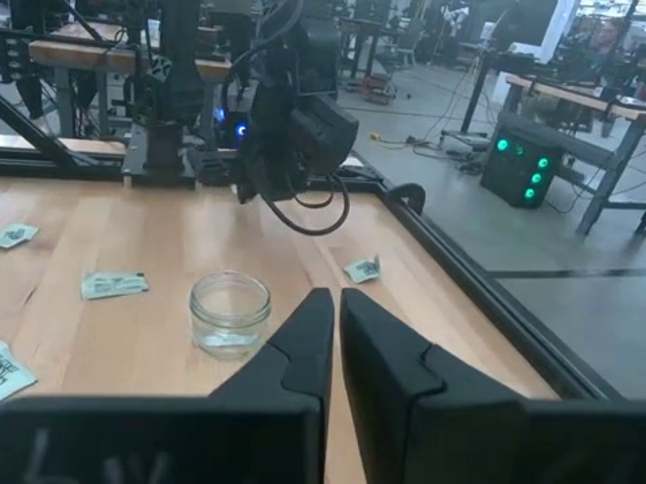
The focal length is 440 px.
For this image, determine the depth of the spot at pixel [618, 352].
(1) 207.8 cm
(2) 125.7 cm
(1)
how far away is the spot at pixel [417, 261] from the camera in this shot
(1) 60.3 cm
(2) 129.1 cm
(1)
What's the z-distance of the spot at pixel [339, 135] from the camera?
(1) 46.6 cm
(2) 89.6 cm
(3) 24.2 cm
(1)
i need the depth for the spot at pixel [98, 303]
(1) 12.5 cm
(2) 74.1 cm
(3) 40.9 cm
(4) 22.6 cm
(3)
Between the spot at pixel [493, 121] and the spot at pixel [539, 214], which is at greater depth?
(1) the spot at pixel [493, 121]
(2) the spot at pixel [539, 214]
(1)
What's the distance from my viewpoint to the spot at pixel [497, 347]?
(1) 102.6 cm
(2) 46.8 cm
(2)
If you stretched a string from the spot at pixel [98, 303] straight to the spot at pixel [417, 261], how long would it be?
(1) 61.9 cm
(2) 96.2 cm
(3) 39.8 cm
(3)
